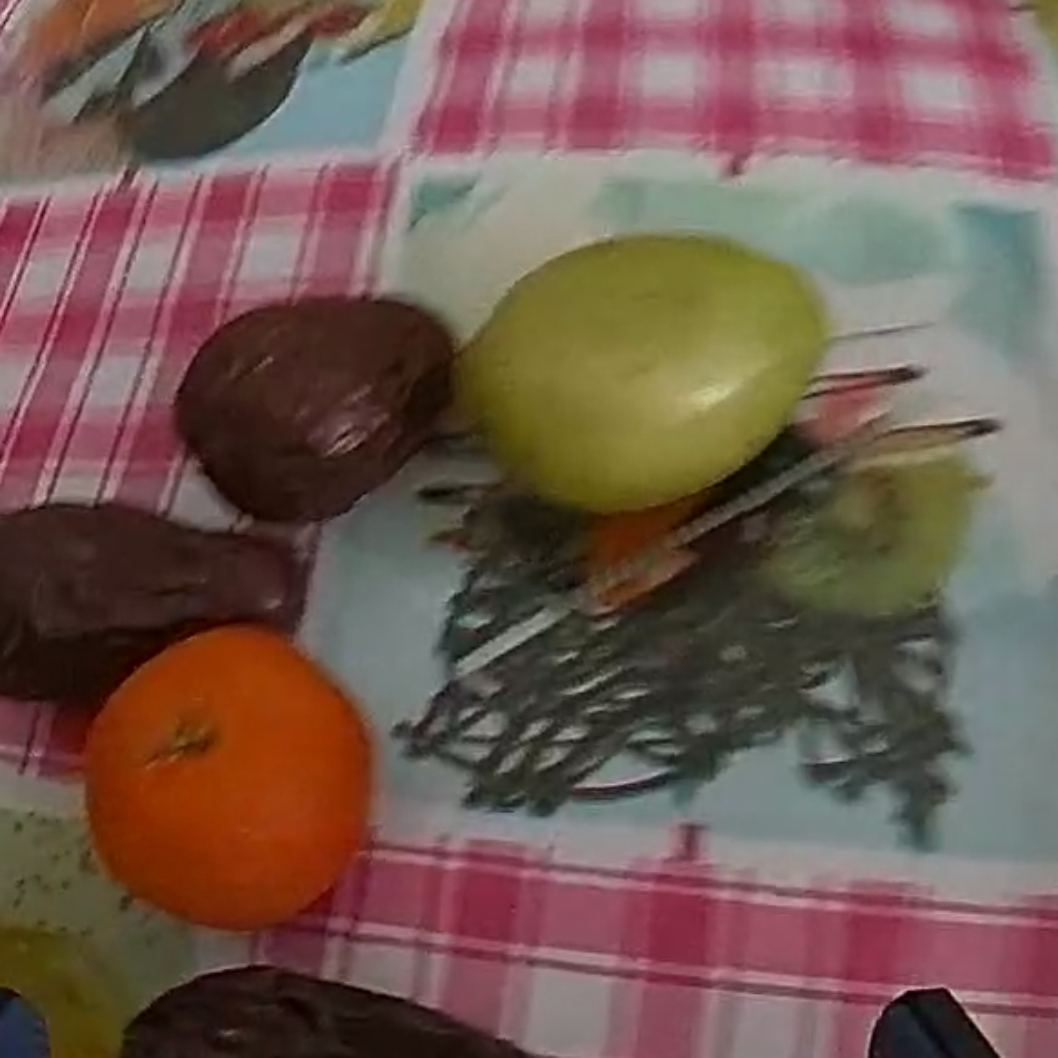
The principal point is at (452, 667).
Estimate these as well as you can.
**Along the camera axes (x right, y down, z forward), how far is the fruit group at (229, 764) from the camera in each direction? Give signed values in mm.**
-25, 8, 123

